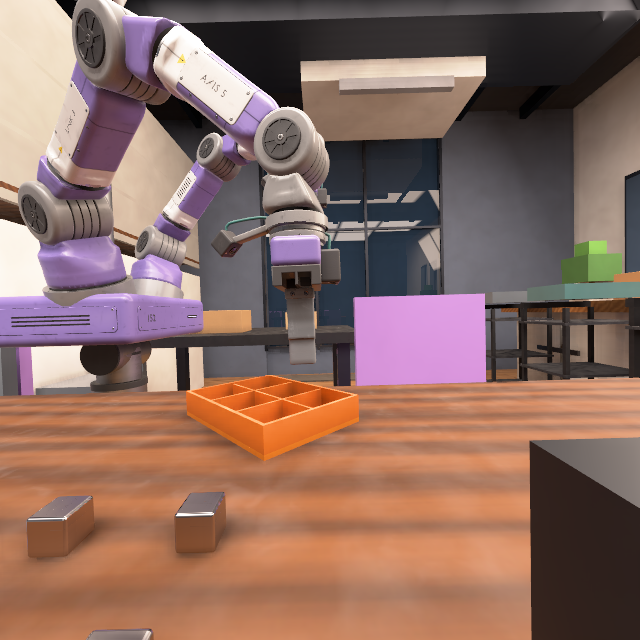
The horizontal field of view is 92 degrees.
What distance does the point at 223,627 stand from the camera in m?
0.126

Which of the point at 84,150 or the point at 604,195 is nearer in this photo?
the point at 84,150

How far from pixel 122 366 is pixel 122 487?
599 mm

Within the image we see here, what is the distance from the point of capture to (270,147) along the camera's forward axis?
313 millimetres

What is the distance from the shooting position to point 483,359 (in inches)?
37.26

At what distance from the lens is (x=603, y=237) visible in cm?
379.2

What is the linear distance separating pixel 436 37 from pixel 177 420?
356.2cm

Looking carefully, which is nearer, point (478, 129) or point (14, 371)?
point (14, 371)

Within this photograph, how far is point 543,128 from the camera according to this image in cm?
418.5

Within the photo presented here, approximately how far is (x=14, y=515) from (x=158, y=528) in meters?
0.105

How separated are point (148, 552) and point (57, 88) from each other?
2.564 m

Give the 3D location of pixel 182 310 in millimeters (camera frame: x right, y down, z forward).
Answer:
(-360, -25, 803)

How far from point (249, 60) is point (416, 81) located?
153.3cm

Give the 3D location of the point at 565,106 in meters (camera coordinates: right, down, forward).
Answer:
(3.311, -2.880, 4.129)

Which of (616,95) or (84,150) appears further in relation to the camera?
(616,95)

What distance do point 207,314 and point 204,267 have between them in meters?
2.893

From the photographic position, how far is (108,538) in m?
0.179

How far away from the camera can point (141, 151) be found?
2576 mm

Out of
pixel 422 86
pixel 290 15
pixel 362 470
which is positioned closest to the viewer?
pixel 362 470

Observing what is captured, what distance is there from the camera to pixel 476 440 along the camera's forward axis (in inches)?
11.67

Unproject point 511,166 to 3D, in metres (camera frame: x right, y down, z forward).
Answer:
(2.627, -2.105, 4.199)

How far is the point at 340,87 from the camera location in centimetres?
279.6

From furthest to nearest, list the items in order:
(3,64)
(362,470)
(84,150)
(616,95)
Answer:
(616,95)
(3,64)
(84,150)
(362,470)
